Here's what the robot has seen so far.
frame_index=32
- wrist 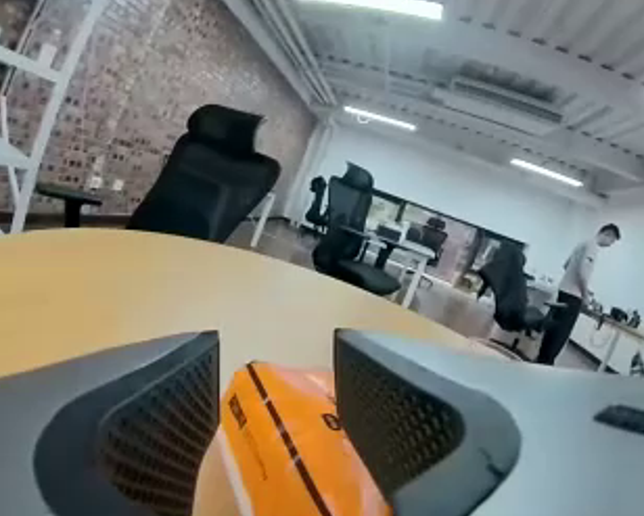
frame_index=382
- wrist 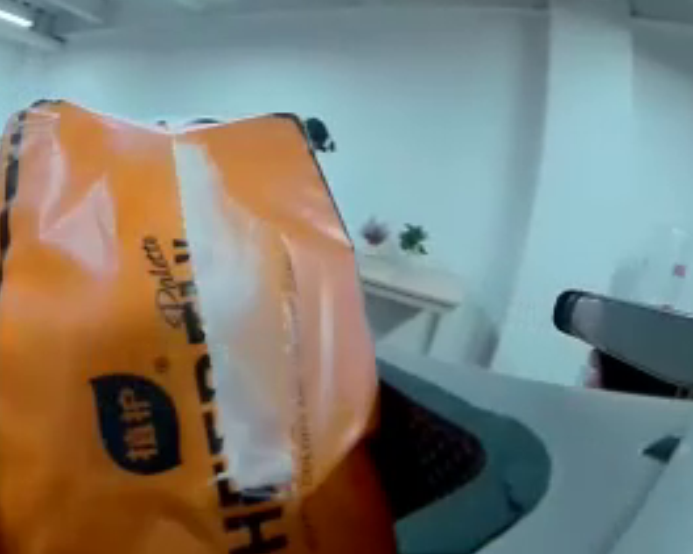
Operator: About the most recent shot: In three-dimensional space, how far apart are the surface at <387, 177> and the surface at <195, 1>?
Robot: It's about 243 cm.
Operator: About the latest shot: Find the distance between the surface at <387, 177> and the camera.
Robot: About 296 cm.
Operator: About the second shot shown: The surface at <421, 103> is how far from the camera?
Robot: Approximately 280 cm.
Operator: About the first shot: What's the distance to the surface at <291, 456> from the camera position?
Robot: It's about 17 cm away.
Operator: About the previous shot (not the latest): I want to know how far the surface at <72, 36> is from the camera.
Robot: Somewhere near 127 cm.
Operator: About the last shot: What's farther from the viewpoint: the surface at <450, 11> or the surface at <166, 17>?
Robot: The surface at <166, 17> is further away.
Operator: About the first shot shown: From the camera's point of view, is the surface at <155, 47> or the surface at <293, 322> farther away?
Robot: The surface at <155, 47> is deeper.
